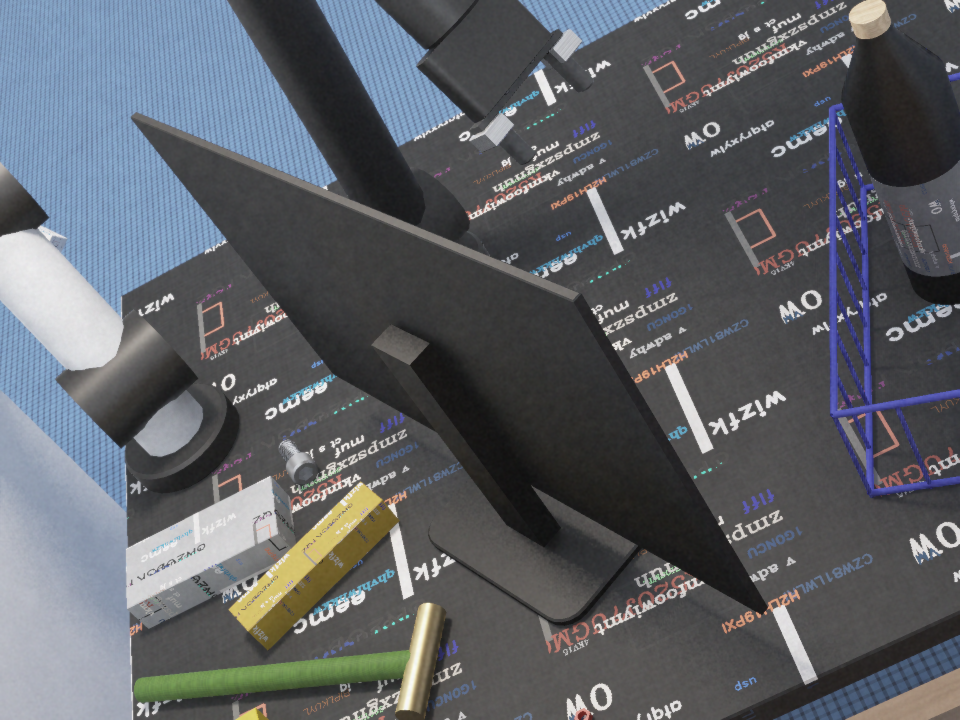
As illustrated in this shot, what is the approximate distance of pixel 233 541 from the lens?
62.37 inches

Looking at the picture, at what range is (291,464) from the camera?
1640mm

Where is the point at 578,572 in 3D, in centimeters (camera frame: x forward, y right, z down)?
(139.5, 8.9, 19.3)

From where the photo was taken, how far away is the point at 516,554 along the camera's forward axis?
1442 mm

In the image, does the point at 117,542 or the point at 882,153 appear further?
the point at 117,542

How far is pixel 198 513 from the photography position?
163.8 cm

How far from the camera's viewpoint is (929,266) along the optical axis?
1.386m

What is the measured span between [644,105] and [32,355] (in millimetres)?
1869

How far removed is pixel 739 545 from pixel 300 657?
446mm

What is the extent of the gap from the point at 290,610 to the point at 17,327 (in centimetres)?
206.0

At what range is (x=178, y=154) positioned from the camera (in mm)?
1375

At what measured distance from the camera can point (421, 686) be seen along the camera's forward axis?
54.15 inches

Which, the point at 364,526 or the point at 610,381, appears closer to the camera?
the point at 610,381

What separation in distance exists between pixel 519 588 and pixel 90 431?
5.808ft

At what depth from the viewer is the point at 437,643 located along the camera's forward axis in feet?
4.624

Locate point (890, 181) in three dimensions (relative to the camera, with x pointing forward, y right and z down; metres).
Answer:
(1.322, 0.353, -0.153)

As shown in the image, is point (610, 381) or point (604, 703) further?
point (604, 703)
